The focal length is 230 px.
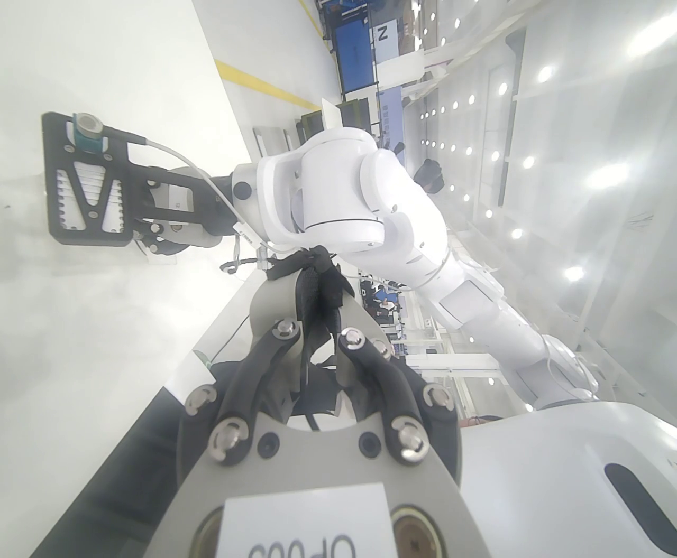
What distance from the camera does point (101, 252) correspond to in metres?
0.257

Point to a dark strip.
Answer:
(288, 267)

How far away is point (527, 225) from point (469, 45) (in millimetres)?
3686

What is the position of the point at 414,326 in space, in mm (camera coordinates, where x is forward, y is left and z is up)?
(5173, -1949, -1077)

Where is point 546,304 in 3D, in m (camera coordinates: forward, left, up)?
(4.208, -3.930, -0.488)

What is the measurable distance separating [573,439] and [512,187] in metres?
5.809

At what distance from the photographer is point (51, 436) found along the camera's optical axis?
20.6 cm

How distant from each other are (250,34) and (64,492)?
2.899 meters

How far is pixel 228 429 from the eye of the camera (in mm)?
62

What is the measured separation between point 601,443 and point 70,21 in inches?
30.30

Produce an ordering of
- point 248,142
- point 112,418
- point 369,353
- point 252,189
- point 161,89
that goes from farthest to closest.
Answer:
point 248,142 > point 161,89 > point 112,418 > point 252,189 > point 369,353

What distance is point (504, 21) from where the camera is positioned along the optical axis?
400.7 centimetres

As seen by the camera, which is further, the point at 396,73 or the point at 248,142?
the point at 396,73

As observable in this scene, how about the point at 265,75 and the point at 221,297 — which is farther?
the point at 265,75

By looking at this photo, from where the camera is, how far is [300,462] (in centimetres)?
5.9

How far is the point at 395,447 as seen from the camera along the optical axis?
0.197 feet

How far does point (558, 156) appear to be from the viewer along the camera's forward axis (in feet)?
12.374

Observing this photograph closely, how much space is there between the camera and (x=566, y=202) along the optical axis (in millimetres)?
3743
